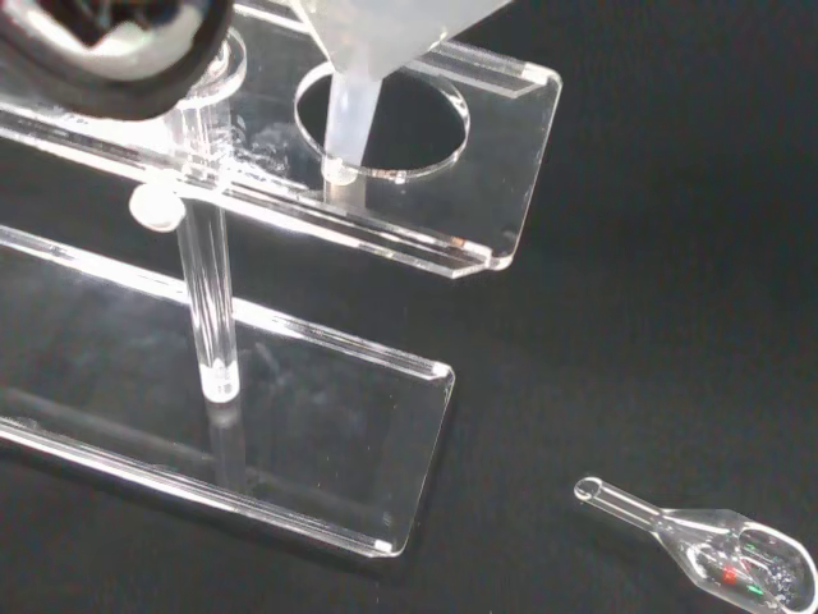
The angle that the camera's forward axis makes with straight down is 36 degrees.
